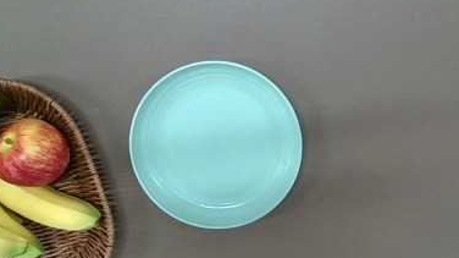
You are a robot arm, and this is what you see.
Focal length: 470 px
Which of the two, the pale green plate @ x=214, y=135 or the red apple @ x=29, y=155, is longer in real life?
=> The pale green plate.
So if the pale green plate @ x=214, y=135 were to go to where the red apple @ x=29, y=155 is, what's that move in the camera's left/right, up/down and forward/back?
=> Left: 18.3 cm, down: 2.0 cm, back: 7.2 cm.
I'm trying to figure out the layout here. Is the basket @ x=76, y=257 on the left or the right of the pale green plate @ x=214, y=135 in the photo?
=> Left.
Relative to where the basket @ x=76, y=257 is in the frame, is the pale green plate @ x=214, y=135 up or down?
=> Up.
